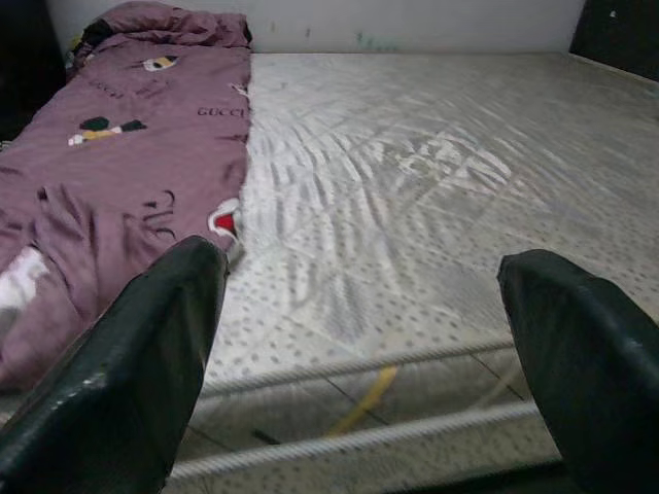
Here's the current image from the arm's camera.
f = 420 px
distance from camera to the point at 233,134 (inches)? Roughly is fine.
Approximately 32 inches
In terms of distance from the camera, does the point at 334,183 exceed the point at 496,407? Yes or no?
Yes
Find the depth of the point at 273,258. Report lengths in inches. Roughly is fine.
Approximately 21 inches
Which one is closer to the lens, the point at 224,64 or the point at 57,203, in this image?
The point at 57,203
